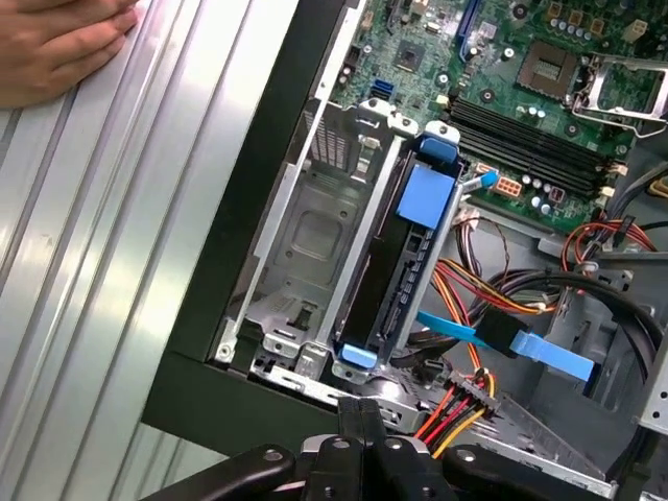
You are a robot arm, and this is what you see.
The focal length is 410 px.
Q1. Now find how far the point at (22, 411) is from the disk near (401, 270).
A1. 36.7 cm.

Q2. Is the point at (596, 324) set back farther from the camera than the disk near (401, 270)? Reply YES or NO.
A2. YES.

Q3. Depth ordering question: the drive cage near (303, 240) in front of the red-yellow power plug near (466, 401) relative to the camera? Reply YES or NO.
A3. NO.

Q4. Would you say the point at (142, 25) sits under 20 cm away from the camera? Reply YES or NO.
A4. NO.

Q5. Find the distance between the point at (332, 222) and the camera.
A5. 35.3 cm.

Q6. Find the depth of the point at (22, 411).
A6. 35.8 cm.

